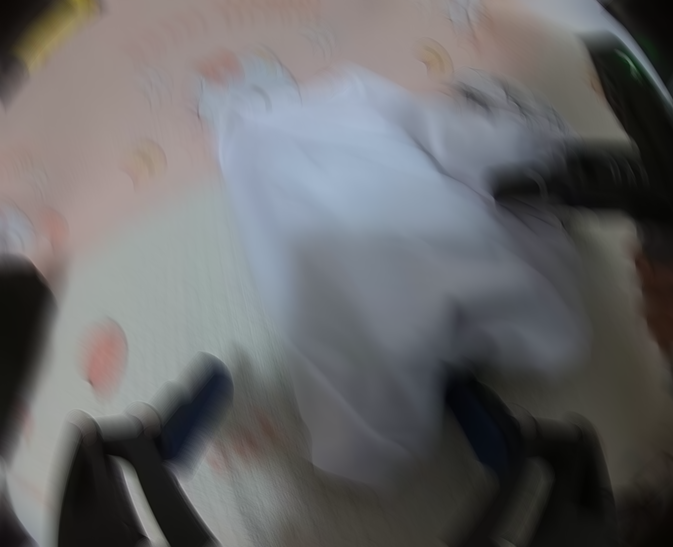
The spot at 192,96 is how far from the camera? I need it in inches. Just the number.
10.9
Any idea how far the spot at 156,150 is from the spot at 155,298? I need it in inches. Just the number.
11.3
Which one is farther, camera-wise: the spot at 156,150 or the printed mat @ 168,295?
spot at 156,150
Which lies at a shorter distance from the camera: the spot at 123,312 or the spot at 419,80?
spot at 123,312
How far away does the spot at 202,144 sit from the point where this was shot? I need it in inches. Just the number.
12.0
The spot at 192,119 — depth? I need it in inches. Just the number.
11.5
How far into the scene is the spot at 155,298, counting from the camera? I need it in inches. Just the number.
7.0
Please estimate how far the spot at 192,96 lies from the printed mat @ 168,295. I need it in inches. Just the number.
13.0
